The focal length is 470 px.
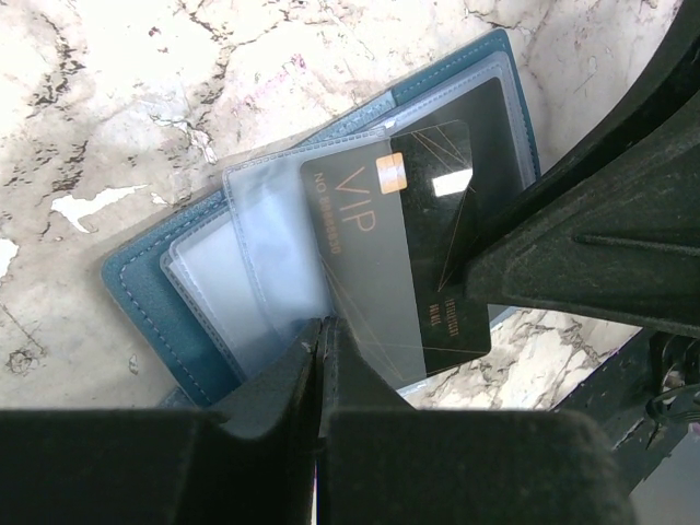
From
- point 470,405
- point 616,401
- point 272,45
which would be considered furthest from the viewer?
point 616,401

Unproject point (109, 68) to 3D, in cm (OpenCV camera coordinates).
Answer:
(-5.6, -4.5, 10.9)

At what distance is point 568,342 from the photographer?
248 millimetres

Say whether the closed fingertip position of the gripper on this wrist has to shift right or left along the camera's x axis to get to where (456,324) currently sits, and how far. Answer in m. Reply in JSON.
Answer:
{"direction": "right", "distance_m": 0.046}

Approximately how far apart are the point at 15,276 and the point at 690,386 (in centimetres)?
37.5

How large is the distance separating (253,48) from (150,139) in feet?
0.12

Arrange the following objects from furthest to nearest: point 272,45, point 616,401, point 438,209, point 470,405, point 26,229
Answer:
point 616,401
point 470,405
point 438,209
point 272,45
point 26,229

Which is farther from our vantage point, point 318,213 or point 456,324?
point 456,324

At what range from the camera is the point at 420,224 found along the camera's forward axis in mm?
151

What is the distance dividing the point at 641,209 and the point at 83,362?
154mm

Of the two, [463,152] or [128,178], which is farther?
[463,152]

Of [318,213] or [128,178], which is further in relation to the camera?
[318,213]

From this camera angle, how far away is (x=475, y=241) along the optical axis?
0.523 ft

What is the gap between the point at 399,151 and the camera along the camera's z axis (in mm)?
142

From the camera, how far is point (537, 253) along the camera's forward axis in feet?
0.46

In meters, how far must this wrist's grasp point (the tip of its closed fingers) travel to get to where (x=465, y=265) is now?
0.05

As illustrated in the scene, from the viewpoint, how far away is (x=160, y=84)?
0.12 m

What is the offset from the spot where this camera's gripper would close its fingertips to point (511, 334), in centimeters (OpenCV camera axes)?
(8.2, 1.2, 6.8)

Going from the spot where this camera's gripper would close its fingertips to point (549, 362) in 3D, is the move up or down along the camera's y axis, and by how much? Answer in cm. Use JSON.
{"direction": "down", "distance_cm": 3.0}

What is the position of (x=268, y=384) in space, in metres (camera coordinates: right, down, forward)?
(-0.016, 0.023, 0.090)

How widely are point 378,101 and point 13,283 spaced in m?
0.11

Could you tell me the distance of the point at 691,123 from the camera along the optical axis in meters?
0.12

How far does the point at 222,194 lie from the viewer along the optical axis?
0.419ft

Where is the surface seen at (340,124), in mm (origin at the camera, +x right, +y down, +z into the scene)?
(-3, -42, 144)

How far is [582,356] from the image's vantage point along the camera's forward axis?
10.16 inches

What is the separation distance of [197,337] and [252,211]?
3.8 cm

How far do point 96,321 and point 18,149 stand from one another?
0.142 feet
